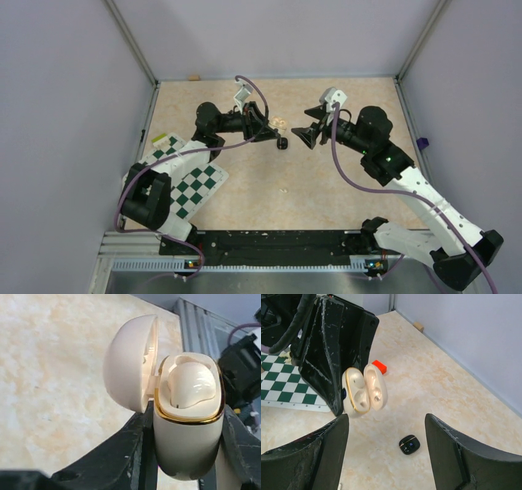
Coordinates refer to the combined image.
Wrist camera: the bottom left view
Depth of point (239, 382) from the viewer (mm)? 512 mm
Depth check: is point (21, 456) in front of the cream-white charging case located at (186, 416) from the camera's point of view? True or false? False
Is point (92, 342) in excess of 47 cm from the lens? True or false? True
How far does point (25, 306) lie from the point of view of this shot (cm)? 57.2 cm
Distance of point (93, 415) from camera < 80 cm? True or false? True
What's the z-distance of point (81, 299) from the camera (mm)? 645 mm
